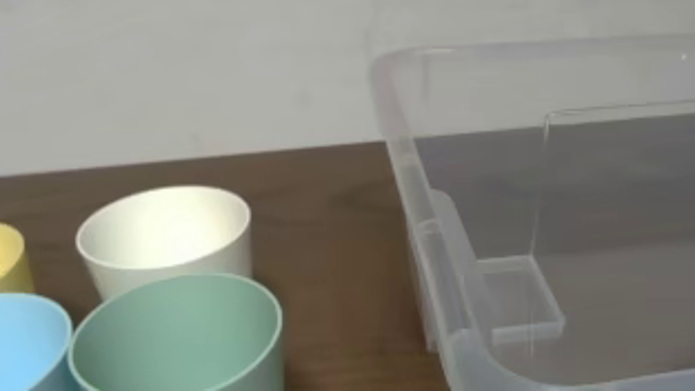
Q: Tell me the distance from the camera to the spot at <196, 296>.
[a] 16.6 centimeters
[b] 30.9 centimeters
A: b
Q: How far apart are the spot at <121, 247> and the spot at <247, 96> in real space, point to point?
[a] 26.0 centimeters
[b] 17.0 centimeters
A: a
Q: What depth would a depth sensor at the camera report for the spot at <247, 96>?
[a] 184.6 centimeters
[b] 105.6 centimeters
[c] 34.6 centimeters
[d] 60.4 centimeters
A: d
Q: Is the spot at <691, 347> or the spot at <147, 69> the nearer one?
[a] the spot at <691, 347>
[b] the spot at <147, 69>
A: a
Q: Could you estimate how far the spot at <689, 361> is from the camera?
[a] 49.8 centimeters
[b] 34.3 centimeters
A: b
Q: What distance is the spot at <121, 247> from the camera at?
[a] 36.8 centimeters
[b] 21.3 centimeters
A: a
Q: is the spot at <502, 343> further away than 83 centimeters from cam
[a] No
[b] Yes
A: a
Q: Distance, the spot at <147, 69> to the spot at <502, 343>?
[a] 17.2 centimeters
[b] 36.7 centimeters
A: b
